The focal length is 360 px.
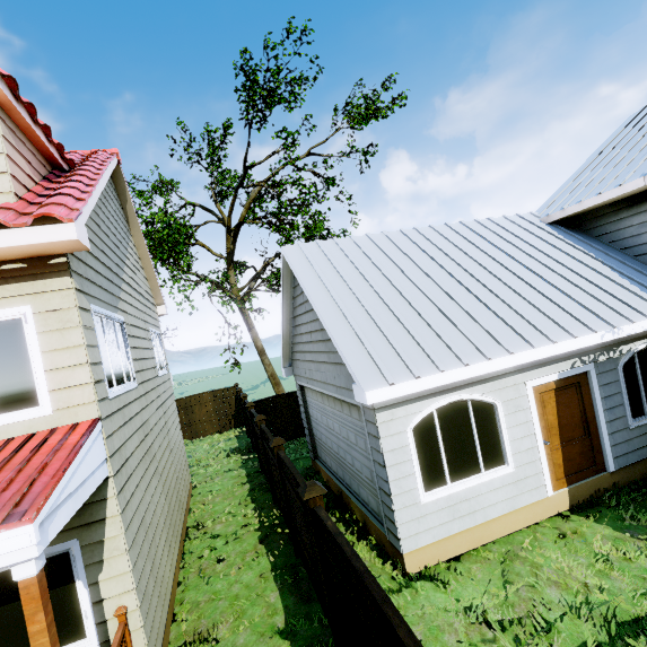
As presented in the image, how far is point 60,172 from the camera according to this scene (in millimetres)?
6203

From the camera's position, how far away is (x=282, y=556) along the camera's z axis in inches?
288

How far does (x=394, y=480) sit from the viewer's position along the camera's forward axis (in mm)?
6115

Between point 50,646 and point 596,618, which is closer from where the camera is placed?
point 50,646

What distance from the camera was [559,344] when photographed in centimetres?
675

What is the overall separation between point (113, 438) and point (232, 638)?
367 centimetres

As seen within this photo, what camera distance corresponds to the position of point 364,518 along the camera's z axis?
303 inches

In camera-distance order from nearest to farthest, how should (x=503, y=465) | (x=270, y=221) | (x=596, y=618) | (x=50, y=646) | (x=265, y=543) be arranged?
1. (x=50, y=646)
2. (x=596, y=618)
3. (x=503, y=465)
4. (x=265, y=543)
5. (x=270, y=221)

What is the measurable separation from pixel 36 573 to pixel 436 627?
201 inches

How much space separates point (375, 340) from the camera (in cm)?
649

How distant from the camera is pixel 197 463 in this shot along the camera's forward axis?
48.3 ft

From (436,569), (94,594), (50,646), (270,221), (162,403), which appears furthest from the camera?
(270,221)

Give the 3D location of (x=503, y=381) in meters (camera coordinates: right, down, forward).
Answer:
(3.36, 1.09, 6.91)

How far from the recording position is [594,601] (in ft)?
16.9

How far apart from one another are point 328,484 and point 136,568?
6.39 metres

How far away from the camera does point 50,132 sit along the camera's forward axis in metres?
5.60

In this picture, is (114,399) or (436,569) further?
(436,569)

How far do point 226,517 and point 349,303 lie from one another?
22.3 ft

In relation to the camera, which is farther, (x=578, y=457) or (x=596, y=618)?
(x=578, y=457)

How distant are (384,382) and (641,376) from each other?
6.31 meters

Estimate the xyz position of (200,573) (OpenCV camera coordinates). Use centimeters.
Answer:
(-252, 510, 713)

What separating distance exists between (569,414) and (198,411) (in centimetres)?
1712

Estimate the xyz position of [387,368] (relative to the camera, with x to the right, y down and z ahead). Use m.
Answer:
(1.05, 0.75, 5.98)
